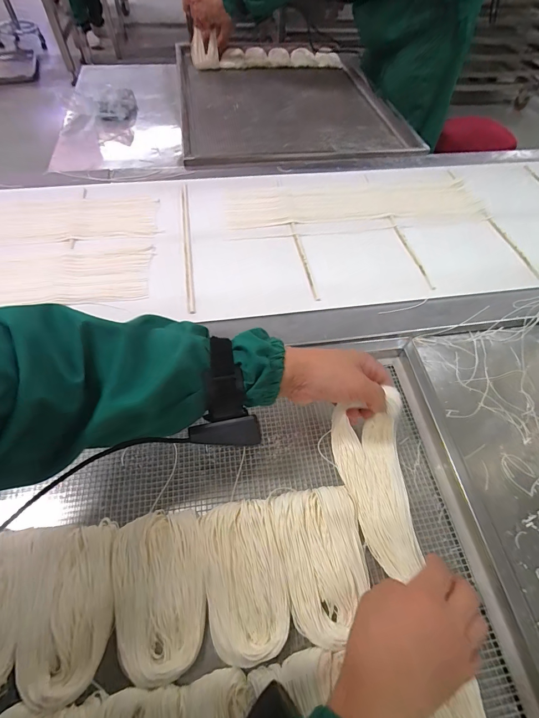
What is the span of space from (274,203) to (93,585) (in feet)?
2.241

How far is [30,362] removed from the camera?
0.817 feet

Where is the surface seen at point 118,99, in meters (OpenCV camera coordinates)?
(-0.409, -0.705, 0.913)

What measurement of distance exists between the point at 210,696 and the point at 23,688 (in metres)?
0.170

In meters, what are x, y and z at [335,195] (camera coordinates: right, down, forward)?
(0.139, -0.347, 0.710)

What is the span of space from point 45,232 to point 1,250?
77mm

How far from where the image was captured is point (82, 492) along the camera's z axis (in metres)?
0.400

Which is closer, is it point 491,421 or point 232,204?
point 491,421

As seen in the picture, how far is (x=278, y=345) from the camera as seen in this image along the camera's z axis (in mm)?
337

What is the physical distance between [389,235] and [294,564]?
0.570 meters

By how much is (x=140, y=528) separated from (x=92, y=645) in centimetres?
10.2

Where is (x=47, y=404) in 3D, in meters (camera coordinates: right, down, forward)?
(-0.168, 0.035, 0.254)

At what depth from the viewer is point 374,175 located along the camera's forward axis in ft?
2.489

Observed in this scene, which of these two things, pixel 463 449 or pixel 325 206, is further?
pixel 325 206

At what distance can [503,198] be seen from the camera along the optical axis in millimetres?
734

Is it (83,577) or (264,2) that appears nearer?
(83,577)

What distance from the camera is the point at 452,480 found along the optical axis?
42.3 cm

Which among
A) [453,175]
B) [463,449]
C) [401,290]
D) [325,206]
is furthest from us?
[453,175]

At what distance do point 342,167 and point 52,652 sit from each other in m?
0.950

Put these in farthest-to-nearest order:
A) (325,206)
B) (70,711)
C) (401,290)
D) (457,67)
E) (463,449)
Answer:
(457,67) > (325,206) > (401,290) > (463,449) > (70,711)

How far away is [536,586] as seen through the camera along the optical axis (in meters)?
0.362

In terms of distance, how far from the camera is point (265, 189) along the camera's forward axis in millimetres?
719

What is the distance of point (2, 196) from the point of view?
0.679m
